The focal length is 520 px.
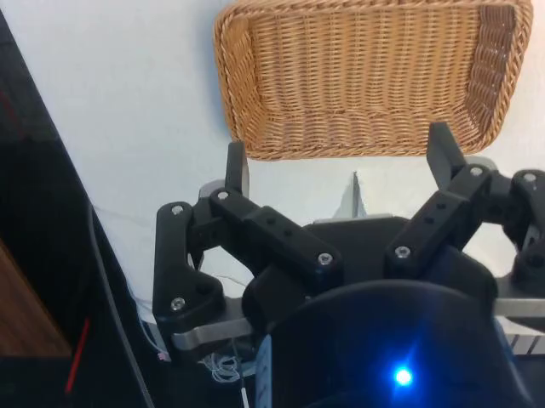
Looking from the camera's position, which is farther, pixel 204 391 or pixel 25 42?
pixel 204 391

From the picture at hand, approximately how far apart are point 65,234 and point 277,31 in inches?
38.65

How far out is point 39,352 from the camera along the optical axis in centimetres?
111.9

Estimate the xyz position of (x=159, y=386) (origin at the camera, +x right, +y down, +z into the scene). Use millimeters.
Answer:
(-252, 382, 1145)

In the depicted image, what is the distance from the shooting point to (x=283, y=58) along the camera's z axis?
0.562 metres

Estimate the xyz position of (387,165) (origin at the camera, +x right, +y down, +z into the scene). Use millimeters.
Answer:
(150, -64, 690)

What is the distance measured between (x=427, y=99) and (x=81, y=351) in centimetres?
92.9

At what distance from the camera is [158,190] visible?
732 millimetres

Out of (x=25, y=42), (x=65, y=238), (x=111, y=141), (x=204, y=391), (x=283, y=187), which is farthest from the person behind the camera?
(x=65, y=238)

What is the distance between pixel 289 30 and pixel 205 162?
22.3cm

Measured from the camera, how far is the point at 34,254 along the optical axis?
51.88 inches

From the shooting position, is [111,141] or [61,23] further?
[111,141]

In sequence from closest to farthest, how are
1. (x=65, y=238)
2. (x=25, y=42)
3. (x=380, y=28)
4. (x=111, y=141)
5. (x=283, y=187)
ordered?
(x=380, y=28) < (x=25, y=42) < (x=111, y=141) < (x=283, y=187) < (x=65, y=238)

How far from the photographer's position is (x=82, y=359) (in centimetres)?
114.6

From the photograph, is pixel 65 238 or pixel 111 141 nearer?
pixel 111 141

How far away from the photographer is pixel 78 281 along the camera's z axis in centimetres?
125.2

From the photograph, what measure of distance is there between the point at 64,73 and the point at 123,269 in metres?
0.367

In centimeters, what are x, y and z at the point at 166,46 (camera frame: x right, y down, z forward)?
(-11.9, -18.4, 57.4)

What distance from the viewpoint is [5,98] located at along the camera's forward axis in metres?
1.521

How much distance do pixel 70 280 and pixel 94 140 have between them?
0.694 meters

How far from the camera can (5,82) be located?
1.492m

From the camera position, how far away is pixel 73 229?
1329 millimetres

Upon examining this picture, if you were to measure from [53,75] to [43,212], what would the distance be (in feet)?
2.846
